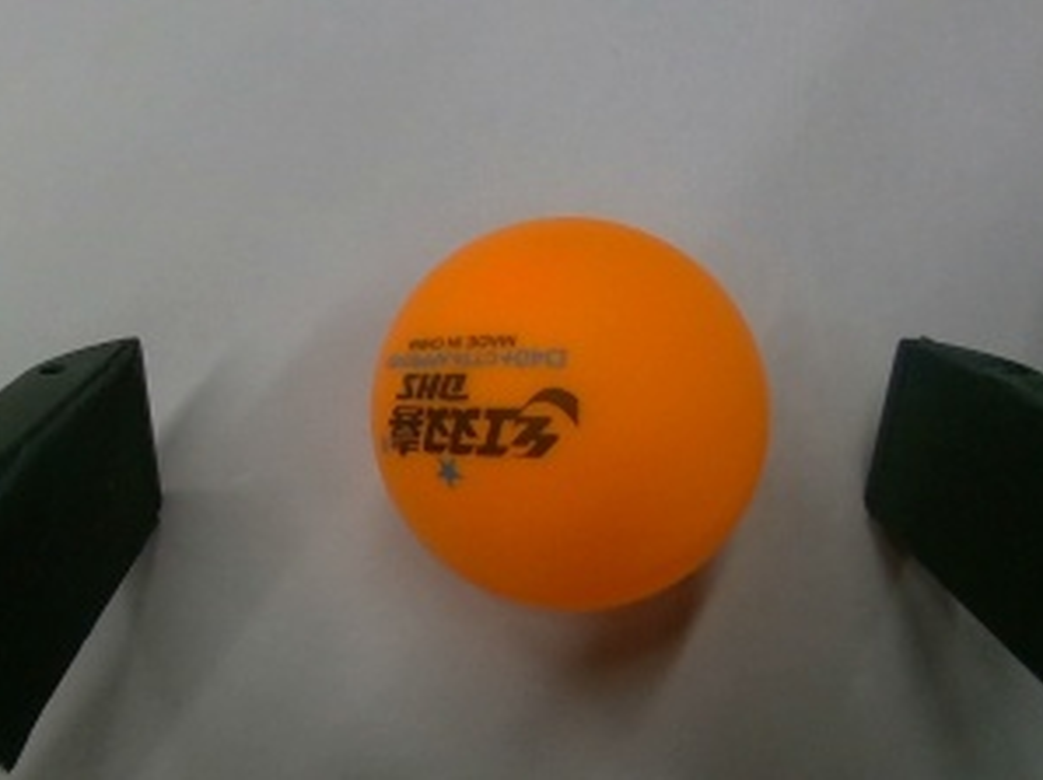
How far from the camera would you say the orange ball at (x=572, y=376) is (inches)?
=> Maybe 2.4 inches.
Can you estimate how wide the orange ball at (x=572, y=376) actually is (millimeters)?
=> I'd put it at 36 millimeters.
